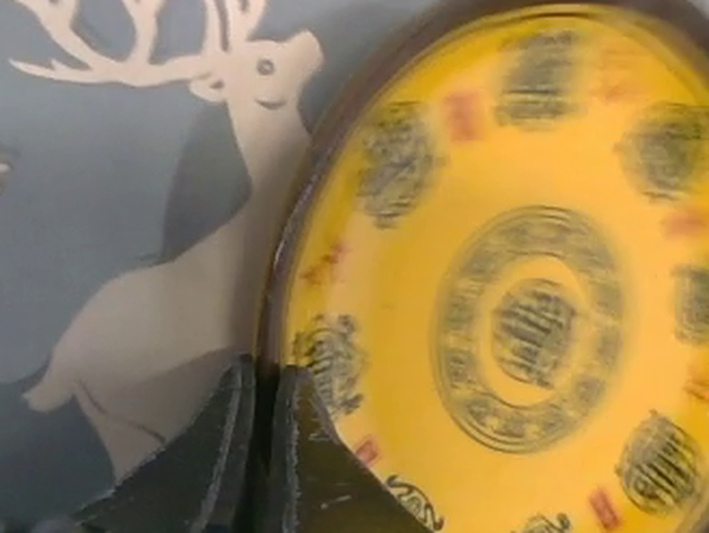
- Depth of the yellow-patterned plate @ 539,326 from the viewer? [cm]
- roughly 18.8 centimeters
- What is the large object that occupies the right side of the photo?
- It is a yellow plate decorated with dark and red patterns.
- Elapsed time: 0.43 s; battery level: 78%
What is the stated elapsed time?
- 0.43 s
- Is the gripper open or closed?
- Nearly closed
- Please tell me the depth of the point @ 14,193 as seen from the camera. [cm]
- roughly 12.8 centimeters
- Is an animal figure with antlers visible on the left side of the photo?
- Yes, a pale figure of an animal with antlers is visible there.
